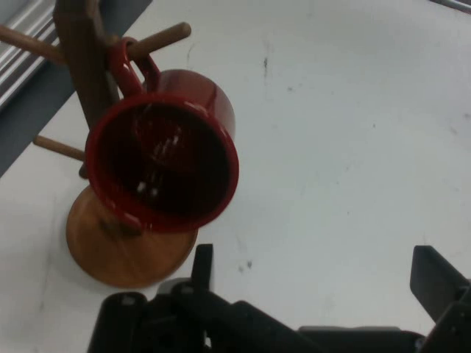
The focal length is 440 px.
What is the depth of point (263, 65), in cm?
68.8
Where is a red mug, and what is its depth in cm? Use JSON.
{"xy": [163, 162], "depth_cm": 36.3}
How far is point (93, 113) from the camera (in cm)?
30.9
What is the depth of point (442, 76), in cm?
70.5
